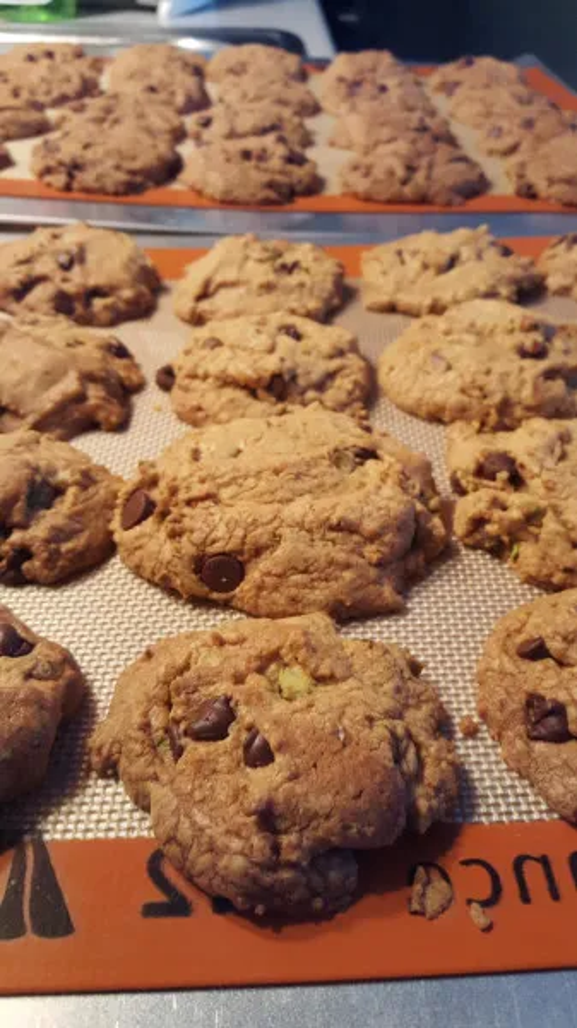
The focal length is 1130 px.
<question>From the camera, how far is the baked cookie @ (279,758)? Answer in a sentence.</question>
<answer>The camera is 8.8 inches from the baked cookie @ (279,758).</answer>
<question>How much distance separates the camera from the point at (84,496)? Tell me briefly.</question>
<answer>Looks like 11.3 inches.</answer>
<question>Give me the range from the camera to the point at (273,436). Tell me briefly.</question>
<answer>About 11.4 inches.</answer>
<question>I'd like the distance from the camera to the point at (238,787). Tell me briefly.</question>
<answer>Estimated at 8.7 inches.</answer>
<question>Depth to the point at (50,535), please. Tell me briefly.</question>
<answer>Maybe 10.9 inches.</answer>
